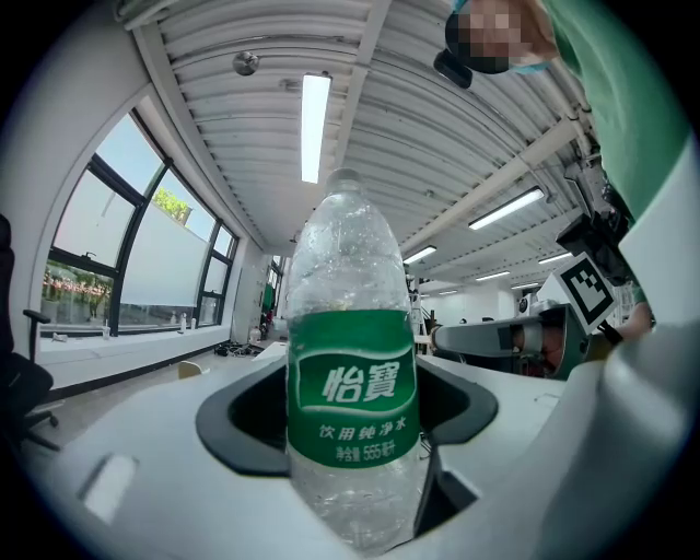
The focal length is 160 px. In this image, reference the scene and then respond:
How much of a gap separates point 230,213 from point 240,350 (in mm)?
2674

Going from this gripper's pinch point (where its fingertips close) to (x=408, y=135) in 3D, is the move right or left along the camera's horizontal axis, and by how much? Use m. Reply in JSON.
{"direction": "right", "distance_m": 0.622}

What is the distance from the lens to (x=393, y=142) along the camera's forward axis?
1.509 m

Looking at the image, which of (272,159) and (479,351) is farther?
(272,159)

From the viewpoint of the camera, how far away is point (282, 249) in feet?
16.721

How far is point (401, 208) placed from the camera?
2701 mm

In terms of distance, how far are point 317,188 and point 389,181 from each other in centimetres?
111.7

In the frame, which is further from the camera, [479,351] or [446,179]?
[446,179]

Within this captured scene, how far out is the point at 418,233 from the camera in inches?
133.75

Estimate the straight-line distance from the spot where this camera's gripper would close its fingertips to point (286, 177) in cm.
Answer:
276.9

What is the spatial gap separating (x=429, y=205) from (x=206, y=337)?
4.575m

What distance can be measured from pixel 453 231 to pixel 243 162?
397.1cm

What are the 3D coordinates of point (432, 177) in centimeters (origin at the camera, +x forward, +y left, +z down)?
(190.8, -113.0, -136.0)

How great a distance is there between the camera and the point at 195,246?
2.270 meters

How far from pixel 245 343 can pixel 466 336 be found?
411.3 cm

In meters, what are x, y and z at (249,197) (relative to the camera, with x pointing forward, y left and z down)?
(2.661, 1.858, -1.512)

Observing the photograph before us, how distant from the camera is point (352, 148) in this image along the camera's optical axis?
1.648 meters

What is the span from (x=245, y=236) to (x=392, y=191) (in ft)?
11.568

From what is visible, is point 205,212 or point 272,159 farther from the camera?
point 205,212

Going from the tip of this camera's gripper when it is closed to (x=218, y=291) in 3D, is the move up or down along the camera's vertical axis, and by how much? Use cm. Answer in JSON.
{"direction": "down", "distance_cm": 25.6}

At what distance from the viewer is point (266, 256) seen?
5.328 metres

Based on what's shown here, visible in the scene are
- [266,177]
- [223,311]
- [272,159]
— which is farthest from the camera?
[223,311]

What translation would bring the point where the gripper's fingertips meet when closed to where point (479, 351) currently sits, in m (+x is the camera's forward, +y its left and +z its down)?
(0.004, -0.104, 0.010)

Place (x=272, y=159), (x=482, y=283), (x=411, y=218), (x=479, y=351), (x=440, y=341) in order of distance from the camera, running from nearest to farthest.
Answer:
(x=479, y=351), (x=440, y=341), (x=272, y=159), (x=411, y=218), (x=482, y=283)

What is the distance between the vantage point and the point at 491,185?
1.615m

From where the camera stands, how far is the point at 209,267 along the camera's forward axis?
2767 mm

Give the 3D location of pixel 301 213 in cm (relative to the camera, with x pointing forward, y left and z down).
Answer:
(319.3, 97.5, -131.1)
